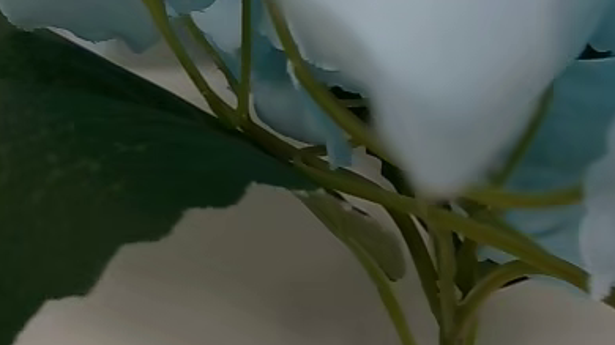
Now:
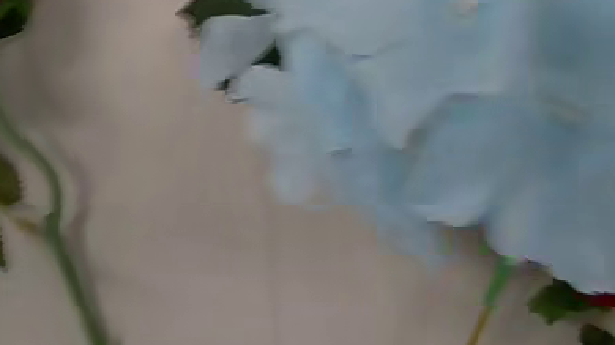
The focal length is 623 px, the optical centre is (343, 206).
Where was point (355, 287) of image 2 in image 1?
out of view
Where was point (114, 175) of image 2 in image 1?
out of view
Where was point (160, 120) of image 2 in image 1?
out of view
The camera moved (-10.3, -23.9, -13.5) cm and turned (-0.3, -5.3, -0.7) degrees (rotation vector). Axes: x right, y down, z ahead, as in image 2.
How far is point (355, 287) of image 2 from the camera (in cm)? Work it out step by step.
In image 1: out of view, so can't triangulate
Estimated depth ≈ 24.1 cm
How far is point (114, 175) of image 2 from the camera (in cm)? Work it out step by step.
In image 1: out of view, so can't triangulate
Estimated depth ≈ 25.6 cm
